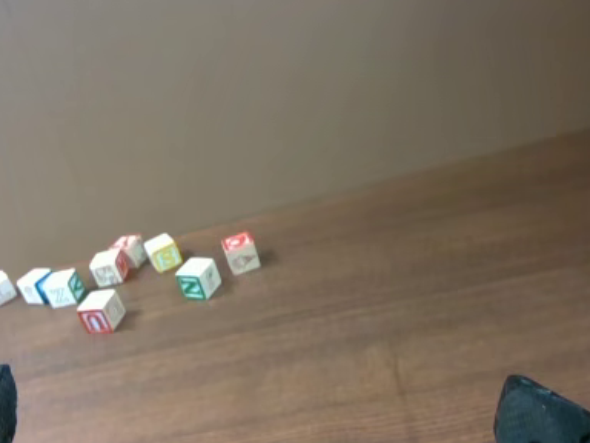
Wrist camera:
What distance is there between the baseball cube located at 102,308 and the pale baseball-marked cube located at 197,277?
Somewhere around 3.7 inches.
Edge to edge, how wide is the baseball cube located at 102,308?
It measures about 1.6 inches.
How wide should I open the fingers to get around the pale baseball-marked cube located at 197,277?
About 1.6 inches.
